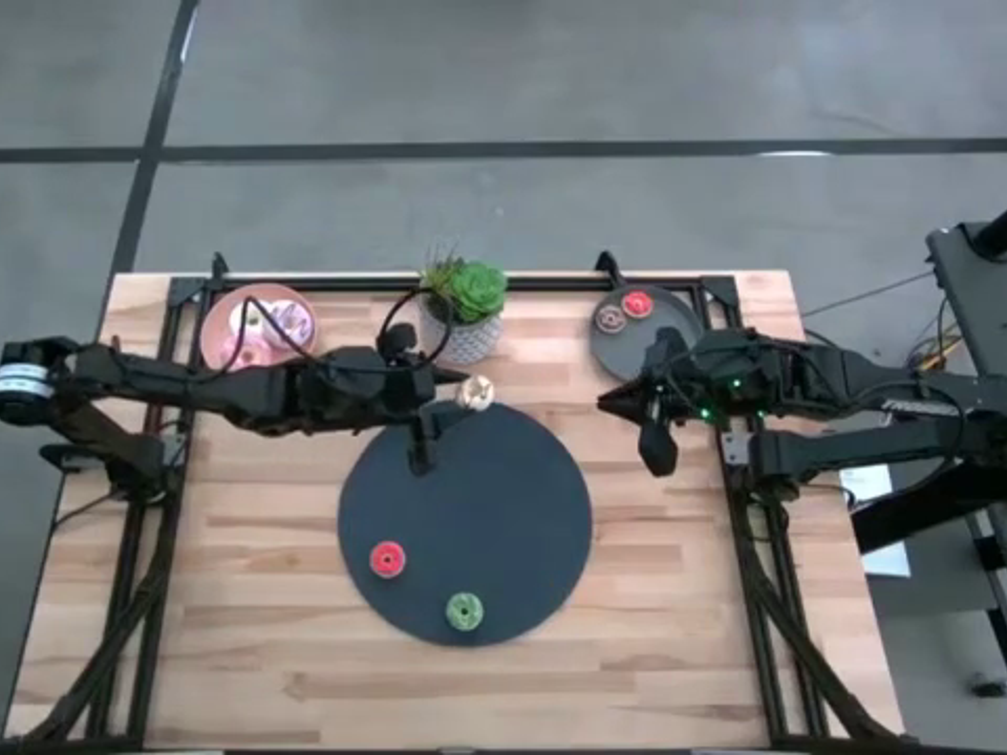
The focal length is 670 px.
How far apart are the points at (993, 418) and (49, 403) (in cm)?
96.4
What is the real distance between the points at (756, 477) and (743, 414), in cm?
21.5
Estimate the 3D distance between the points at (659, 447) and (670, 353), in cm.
10.7
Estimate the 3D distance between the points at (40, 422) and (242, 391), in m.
0.204
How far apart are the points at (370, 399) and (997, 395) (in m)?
0.666
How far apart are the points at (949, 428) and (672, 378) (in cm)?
35.4
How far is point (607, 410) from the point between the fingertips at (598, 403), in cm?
1.6
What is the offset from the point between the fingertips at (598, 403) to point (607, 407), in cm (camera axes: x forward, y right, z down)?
-1.7, 0.7, 0.5
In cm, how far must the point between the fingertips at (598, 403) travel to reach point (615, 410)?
2.9
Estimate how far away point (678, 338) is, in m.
0.831
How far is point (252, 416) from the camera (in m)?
0.727
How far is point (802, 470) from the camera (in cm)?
88.1
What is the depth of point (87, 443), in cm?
80.7
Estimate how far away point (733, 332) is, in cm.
68.8
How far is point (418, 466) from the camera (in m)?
0.783
